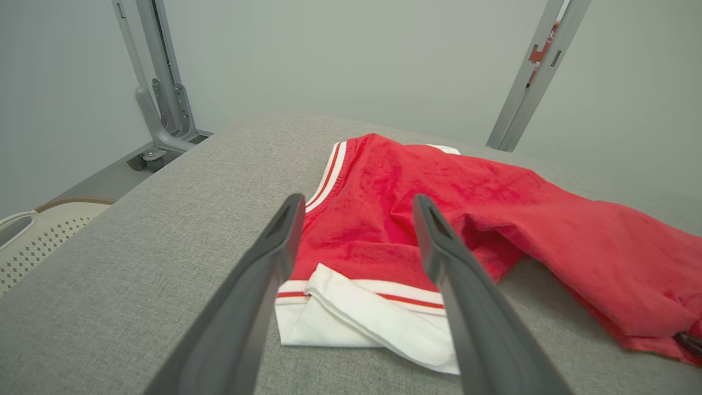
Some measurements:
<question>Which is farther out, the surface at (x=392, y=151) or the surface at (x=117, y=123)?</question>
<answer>the surface at (x=117, y=123)</answer>
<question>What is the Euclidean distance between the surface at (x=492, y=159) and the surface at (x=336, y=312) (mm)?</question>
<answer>337 mm</answer>
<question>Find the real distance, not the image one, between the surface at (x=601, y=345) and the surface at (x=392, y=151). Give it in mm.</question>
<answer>232 mm</answer>
